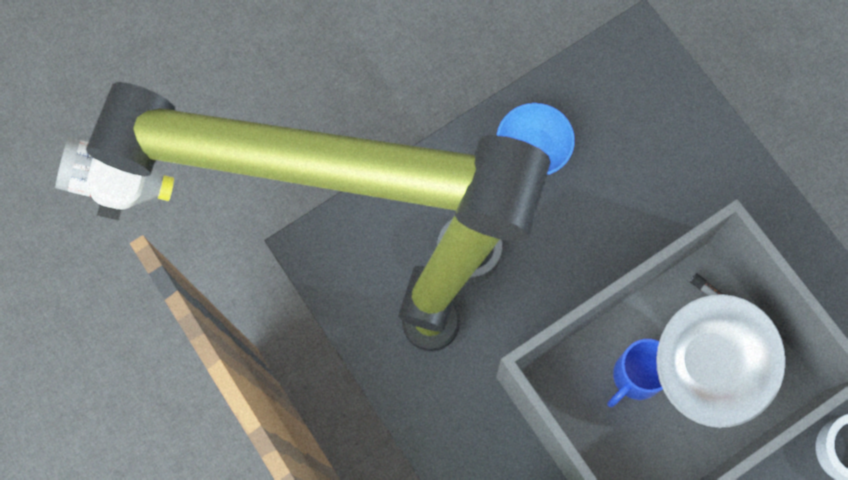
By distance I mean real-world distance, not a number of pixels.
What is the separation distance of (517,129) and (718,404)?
52.2 cm

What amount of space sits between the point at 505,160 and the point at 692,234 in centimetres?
67.3

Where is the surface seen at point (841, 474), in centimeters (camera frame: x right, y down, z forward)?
(58.9, 33.1, 156.1)

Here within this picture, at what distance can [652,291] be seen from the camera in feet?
5.51

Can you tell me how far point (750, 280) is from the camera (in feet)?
5.36

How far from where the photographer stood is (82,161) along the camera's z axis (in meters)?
1.33

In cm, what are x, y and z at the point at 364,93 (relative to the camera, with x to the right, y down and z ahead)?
(-13.1, -32.4, 244.4)

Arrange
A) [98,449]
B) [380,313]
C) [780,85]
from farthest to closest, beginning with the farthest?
1. [780,85]
2. [98,449]
3. [380,313]

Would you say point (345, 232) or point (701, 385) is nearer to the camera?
point (701, 385)

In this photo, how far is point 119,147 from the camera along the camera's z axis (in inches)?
41.50

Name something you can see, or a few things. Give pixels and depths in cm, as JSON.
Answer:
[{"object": "mug", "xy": [637, 372], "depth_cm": 164.3}, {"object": "battery", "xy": [705, 286], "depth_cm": 166.1}]

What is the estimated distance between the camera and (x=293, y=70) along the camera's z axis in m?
2.46

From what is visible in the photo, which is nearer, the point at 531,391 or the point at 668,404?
the point at 531,391

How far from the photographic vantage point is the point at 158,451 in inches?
88.56

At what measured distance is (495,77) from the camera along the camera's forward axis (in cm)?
244.6

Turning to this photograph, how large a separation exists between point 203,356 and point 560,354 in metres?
0.55

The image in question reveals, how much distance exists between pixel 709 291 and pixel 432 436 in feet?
1.53

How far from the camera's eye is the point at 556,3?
8.168ft
